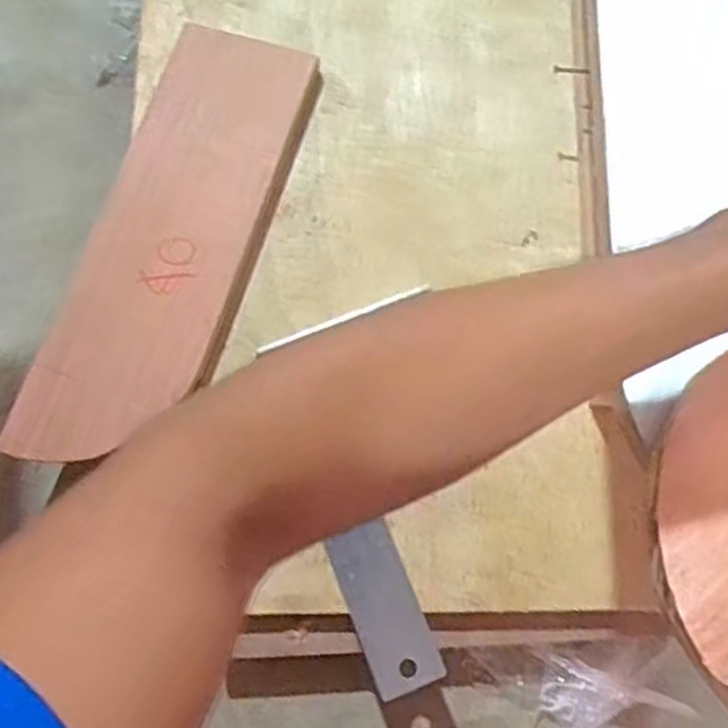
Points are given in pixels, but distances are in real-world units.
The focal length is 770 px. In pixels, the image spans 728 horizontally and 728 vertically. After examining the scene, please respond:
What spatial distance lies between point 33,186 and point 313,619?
1.420ft

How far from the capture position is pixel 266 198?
576 millimetres

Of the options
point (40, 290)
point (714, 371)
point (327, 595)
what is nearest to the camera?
point (714, 371)

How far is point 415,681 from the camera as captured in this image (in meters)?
0.51

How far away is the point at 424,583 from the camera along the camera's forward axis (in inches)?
20.50

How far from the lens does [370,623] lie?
1.698ft

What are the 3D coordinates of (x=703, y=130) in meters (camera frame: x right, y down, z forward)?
(0.182, -0.126, 0.414)

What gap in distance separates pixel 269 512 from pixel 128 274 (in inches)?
14.02

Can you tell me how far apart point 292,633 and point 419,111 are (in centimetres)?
40.7

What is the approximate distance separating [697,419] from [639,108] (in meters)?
0.17

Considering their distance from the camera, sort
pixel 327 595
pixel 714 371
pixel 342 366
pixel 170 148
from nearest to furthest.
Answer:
pixel 342 366
pixel 714 371
pixel 327 595
pixel 170 148

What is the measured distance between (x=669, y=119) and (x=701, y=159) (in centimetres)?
2.8

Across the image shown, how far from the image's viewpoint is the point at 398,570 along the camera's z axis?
52.1 cm

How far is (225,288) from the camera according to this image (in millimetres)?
553

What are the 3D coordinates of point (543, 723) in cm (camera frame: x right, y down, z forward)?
(12.3, 24.8, 54.9)

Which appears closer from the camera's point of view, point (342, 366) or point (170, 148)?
point (342, 366)

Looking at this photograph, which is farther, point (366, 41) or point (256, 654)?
point (366, 41)

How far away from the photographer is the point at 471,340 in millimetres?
272

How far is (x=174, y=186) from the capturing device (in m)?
0.57

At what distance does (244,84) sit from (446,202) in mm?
182

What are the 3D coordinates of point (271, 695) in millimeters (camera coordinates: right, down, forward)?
(-65, 232, 549)

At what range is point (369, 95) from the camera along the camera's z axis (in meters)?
0.62

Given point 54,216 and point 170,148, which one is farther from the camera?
point 54,216
